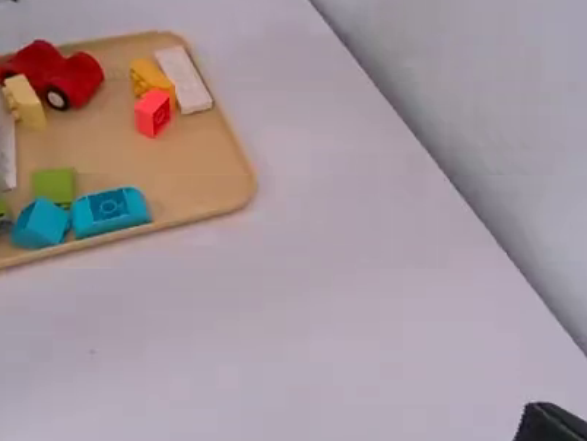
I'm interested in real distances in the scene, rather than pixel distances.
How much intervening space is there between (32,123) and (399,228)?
1.166 feet

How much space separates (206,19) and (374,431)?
1.649 ft

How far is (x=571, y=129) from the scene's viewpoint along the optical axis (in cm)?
45.1

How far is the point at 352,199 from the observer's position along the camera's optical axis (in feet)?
1.724

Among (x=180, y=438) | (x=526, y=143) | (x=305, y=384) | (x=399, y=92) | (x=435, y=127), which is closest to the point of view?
(x=180, y=438)

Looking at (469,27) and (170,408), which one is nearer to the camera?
(170,408)

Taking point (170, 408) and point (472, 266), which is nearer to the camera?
point (170, 408)

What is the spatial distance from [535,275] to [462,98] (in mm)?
173

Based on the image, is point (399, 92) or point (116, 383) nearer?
point (116, 383)

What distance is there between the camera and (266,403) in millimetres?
395

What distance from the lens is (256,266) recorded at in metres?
0.465

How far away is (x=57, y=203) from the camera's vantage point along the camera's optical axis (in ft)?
1.513

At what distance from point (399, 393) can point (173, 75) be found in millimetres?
377

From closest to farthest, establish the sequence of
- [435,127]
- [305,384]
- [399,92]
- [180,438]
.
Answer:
1. [180,438]
2. [305,384]
3. [435,127]
4. [399,92]

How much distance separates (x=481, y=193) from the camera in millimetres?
555

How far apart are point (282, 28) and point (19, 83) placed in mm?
311

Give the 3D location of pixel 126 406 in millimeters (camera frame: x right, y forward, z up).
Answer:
(-114, 379, -127)

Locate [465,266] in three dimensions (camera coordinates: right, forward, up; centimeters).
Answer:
(14.3, 49.4, -3.9)

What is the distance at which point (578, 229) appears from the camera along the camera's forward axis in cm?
46.4

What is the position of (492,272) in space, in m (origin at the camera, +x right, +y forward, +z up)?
(0.166, 0.494, -0.044)

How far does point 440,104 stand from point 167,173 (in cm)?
27.8

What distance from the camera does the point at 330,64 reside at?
649 mm

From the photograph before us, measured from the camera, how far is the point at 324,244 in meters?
0.489
